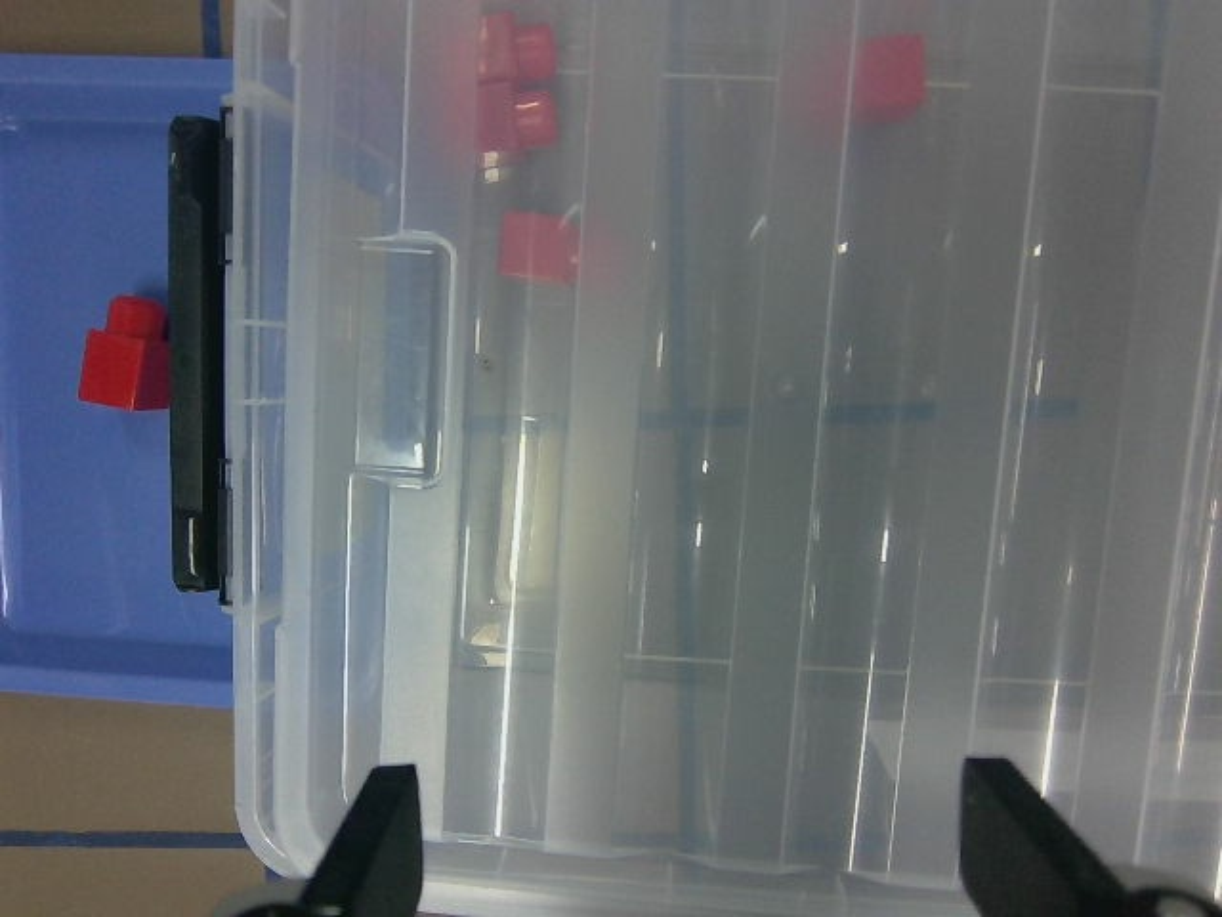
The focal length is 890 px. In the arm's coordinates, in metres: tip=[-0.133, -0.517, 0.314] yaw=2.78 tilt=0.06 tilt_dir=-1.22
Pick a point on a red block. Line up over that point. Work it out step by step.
Red block: pixel (125, 367)
Where the gripper would land: (669, 532)
Gap right in the image ≈ -0.274 m
Gap up in the image ≈ 0.092 m
Image right, in the arm's axes = (cos(yaw), sin(yaw)) = (cos(2.78), sin(2.78)) = (-0.935, 0.354)
Image up, in the arm's axes = (-sin(yaw), cos(yaw)) = (-0.354, -0.935)
Move = gap right × image right + gap up × image up = -0.274 × (-0.935, 0.354) + 0.092 × (-0.354, -0.935) = (0.224, -0.183) m
Target = tip + move = (-0.133, -0.517) + (0.224, -0.183) = (0.091, -0.700) m
Distance to move = √(0.224² + (-0.183)²) = 0.289 m
Already lined up (within 0.02 m)? 0.289 ≥ 0.02, so no
